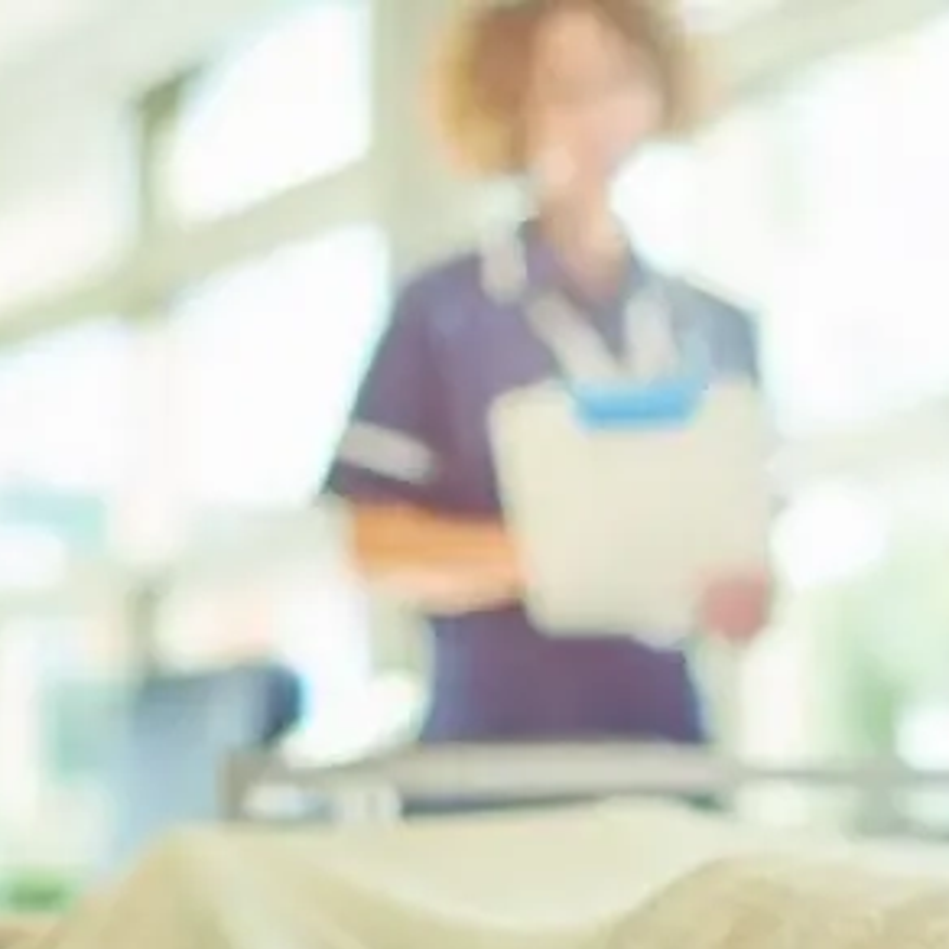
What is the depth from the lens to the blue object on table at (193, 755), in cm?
259.8
